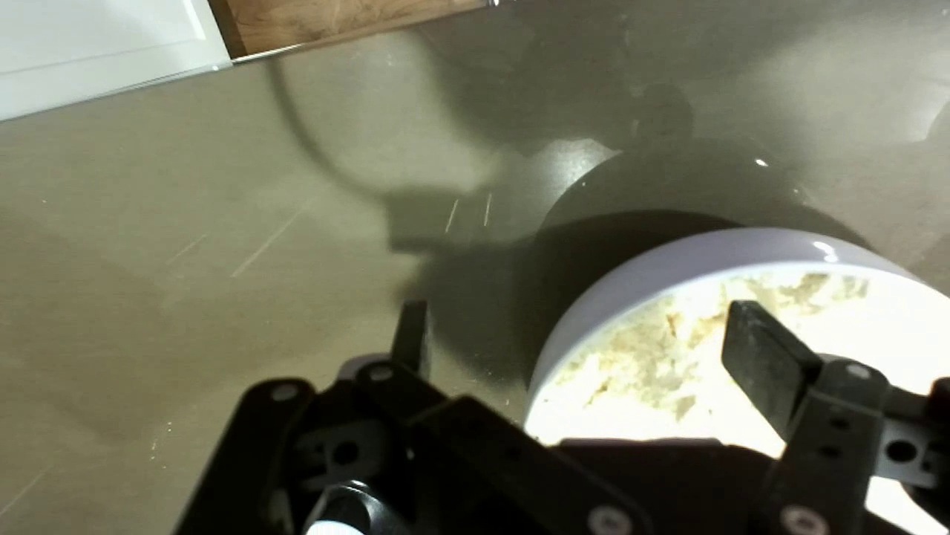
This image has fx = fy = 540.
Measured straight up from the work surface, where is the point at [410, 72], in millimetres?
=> About 0 mm
